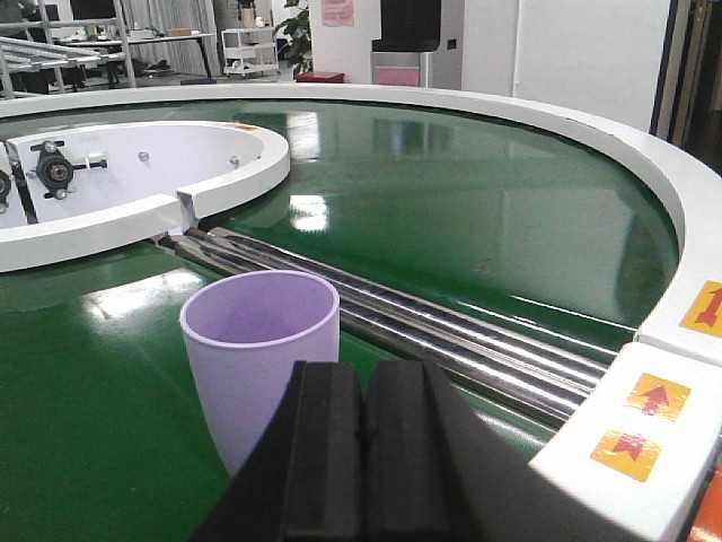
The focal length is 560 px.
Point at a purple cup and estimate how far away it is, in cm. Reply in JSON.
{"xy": [253, 373], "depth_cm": 24.4}
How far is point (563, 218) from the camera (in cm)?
63.0
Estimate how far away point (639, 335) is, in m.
0.344
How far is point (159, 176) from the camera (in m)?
1.080
